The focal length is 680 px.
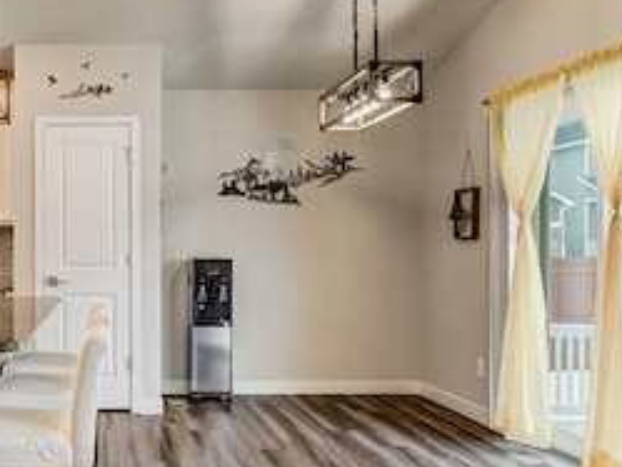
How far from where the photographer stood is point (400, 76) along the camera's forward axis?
3.55 metres

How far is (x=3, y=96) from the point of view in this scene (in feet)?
10.8

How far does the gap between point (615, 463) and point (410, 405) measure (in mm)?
2047

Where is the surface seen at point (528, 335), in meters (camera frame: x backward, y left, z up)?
(-4.33, -1.25, -0.62)

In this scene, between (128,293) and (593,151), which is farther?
(128,293)

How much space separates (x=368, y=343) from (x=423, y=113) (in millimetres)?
1969

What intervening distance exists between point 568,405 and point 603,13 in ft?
7.49

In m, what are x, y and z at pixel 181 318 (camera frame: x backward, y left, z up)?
(-5.63, 1.12, -0.72)

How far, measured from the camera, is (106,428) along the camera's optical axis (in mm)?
4319

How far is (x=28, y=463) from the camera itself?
79.0 inches

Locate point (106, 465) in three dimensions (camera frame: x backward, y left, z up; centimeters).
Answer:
(-359, 115, -129)

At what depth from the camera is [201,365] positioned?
208 inches

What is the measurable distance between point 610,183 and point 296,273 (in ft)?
9.01

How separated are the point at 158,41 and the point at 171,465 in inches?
116

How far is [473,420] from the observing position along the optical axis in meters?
4.97

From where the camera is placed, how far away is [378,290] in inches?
233

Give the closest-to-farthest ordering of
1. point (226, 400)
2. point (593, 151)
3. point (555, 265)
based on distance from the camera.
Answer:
point (593, 151), point (555, 265), point (226, 400)

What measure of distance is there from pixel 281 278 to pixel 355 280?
25.0 inches

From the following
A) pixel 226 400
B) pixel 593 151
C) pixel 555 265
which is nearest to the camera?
pixel 593 151

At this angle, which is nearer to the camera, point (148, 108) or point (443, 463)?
point (443, 463)

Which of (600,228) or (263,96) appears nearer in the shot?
(600,228)

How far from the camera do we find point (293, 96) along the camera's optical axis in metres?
5.88

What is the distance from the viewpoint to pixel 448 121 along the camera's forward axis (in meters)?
5.50
